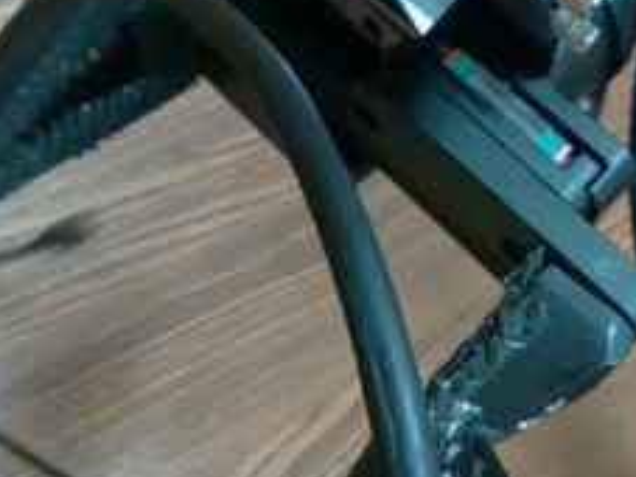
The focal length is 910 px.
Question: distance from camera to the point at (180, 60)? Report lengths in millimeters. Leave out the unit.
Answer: 224

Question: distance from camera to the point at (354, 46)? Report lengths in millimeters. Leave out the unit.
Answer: 200

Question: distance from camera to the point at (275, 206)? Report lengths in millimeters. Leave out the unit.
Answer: 559

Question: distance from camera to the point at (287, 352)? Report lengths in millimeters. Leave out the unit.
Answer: 542

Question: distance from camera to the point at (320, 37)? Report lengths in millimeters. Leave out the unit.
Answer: 202

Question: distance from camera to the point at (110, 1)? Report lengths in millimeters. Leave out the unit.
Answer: 190

